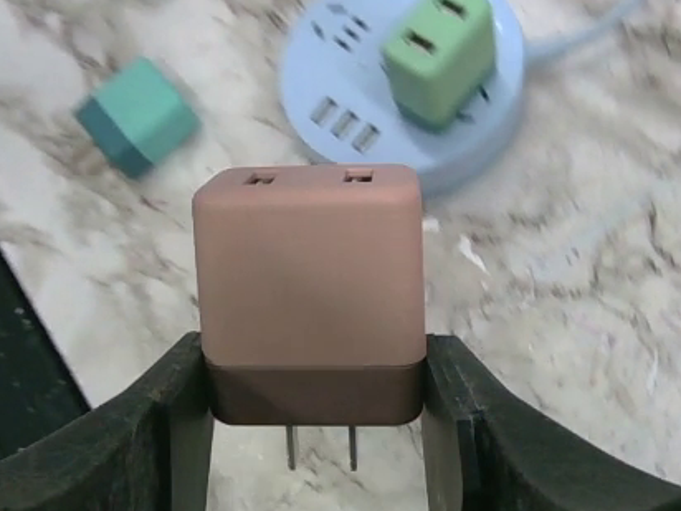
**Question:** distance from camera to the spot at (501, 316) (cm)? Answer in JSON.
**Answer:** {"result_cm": 29.6}

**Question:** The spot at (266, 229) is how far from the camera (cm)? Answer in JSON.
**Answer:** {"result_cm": 12.2}

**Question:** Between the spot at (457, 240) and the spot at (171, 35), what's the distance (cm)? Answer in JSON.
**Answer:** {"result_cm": 19.3}

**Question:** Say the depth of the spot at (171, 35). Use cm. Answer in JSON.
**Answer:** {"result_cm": 38.2}

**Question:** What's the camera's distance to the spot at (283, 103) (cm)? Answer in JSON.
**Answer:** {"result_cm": 31.9}

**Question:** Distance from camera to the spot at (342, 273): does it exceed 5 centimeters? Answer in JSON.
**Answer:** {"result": true}

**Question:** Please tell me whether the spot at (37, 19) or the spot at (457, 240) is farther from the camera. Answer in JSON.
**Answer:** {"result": "spot at (37, 19)"}

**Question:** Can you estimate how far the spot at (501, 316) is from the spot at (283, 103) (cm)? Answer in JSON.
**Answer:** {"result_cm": 13.3}

